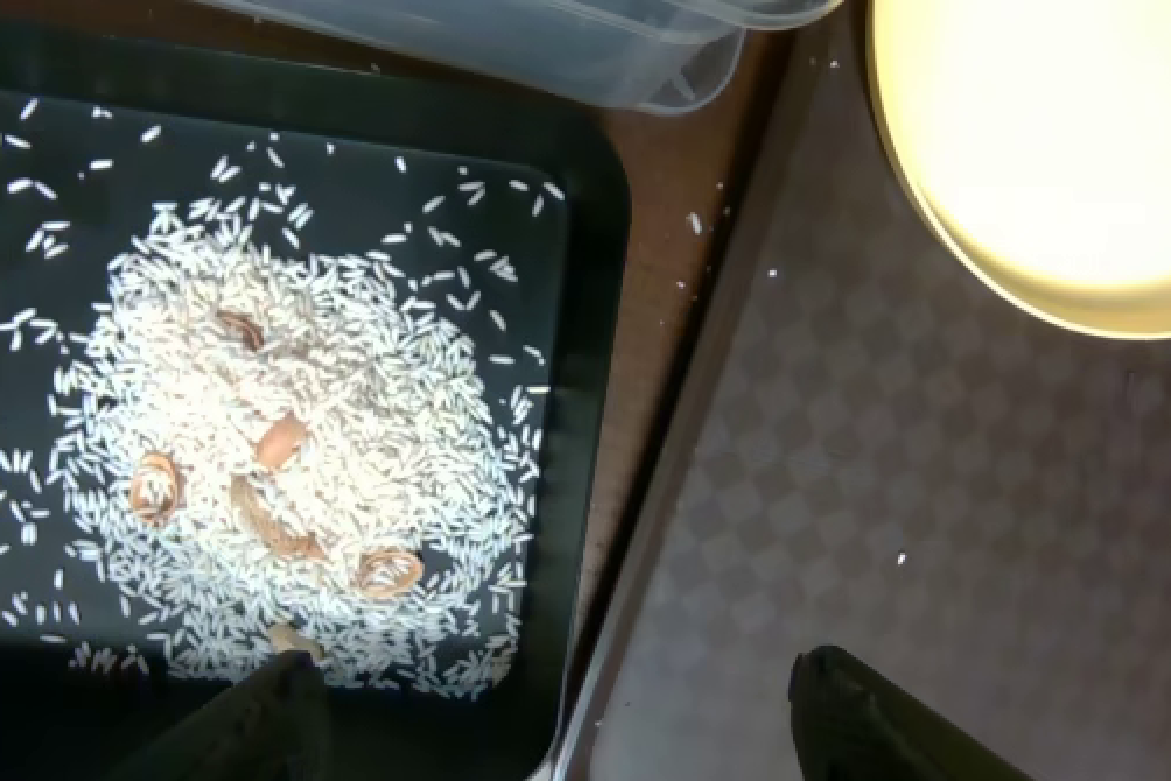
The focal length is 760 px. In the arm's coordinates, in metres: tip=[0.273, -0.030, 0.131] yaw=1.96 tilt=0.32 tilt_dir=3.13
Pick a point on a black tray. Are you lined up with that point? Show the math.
Black tray: at (5, 721)
Where the gripper would land: (492, 458)
Gap right in the image ≈ -0.144 m
Gap up in the image ≈ -0.076 m
Image right, in the arm's axes = (cos(yaw), sin(yaw)) = (cos(1.96), sin(1.96)) = (-0.379, 0.925)
Image up, in the arm's axes = (-sin(yaw), cos(yaw)) = (-0.925, -0.379)
Move = gap right · image right + gap up · image up = -0.144 · (-0.379, 0.925) + (-0.076) · (-0.925, -0.379) = (0.125, -0.104) m
Goal = tip + move = (0.273, -0.030) + (0.125, -0.104) = (0.398, -0.134) m
Length of the move = √(0.125² + (-0.104)²) = 0.163 m
Lined up (within 0.02 m)? 0.163 ≥ 0.02, so no
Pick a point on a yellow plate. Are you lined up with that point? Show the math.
Yellow plate: at (1090, 129)
Where the gripper would land: (492, 458)
Gap right in the image ≈ 0.183 m
Gap up in the image ≈ 0.102 m
Image right, in the arm's axes = (cos(yaw), sin(yaw)) = (cos(1.96), sin(1.96)) = (-0.379, 0.925)
Image up, in the arm's axes = (-sin(yaw), cos(yaw)) = (-0.925, -0.379)
Move = gap right · image right + gap up · image up = 0.183 · (-0.379, 0.925) + 0.102 · (-0.925, -0.379) = (-0.164, 0.131) m
Goal = tip + move = (0.273, -0.030) + (-0.164, 0.131) = (0.109, 0.101) m
Length of the move = √((-0.164)² + 0.131²) = 0.210 m
Lined up (within 0.02 m)? 0.210 ≥ 0.02, so no
